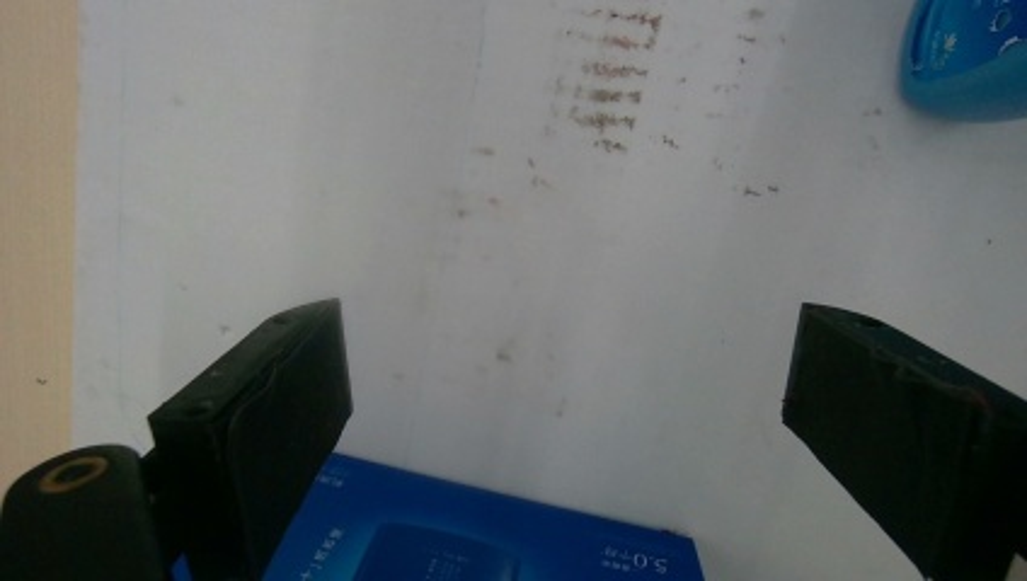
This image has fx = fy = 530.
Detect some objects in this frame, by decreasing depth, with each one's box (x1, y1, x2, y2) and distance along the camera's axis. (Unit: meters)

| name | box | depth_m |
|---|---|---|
| blue box | [266, 455, 702, 581] | 0.247 |
| blue plastic bottle | [901, 0, 1027, 121] | 0.191 |

